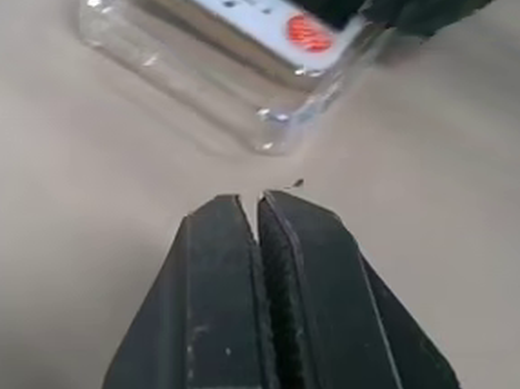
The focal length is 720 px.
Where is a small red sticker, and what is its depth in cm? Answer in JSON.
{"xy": [306, 33], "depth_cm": 15.1}
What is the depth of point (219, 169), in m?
0.145
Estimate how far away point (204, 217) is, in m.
0.082
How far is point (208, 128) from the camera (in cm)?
15.0
